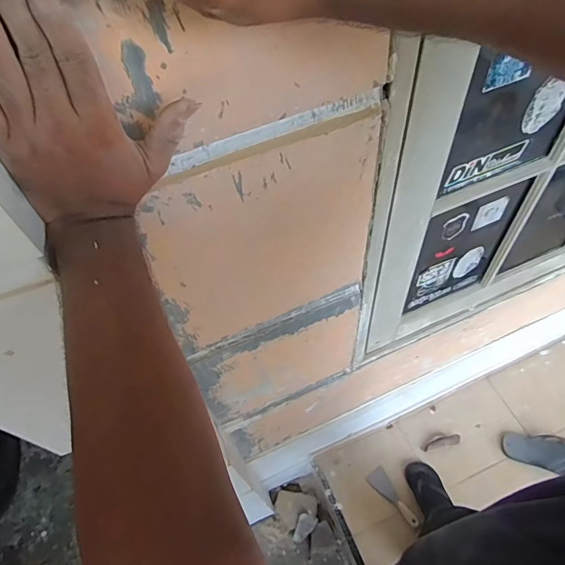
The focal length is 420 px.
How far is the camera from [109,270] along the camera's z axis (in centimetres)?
29.0

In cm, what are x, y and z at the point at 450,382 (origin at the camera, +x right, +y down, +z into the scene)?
(64.9, 38.6, 162.5)

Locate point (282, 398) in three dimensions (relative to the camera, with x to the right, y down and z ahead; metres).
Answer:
(-0.001, 0.255, 0.923)

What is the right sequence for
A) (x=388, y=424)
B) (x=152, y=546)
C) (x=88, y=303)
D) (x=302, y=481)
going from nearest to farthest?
(x=152, y=546) → (x=88, y=303) → (x=388, y=424) → (x=302, y=481)

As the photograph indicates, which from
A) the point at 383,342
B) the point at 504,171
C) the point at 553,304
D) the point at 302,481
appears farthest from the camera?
the point at 302,481

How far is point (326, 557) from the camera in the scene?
1557 mm

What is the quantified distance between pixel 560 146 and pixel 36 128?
0.676 meters

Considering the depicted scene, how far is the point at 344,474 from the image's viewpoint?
1468mm

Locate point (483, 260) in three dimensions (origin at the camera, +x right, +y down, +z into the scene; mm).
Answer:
(401, -44, 839)

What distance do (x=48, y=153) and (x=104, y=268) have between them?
0.081 meters

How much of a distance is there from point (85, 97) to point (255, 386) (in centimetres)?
64.7

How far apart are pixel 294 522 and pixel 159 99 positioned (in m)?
1.682

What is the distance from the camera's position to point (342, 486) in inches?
57.21

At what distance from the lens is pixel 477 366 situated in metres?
1.649

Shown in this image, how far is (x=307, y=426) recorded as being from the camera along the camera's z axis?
116.1 centimetres

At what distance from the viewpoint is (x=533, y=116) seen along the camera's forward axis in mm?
555

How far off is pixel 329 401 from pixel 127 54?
1010mm

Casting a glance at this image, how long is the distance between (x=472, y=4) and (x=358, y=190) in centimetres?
26.5

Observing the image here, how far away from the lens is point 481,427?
153.3cm

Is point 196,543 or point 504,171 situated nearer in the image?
point 196,543

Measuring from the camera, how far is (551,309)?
1.279 metres

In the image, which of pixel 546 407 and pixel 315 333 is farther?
pixel 546 407

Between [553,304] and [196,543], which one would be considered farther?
[553,304]
